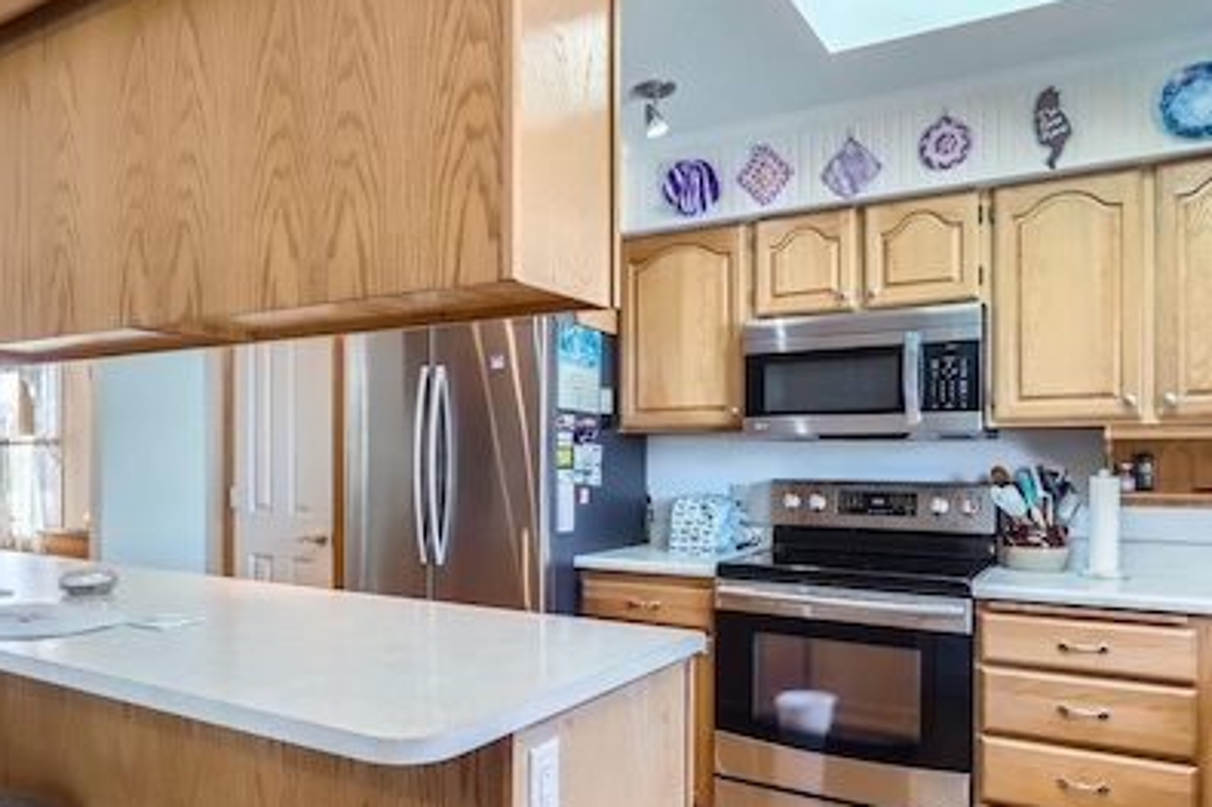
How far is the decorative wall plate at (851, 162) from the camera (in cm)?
301.8
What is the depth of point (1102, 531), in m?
2.691
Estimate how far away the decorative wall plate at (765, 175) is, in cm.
318.8
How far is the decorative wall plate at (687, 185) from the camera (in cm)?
333.0
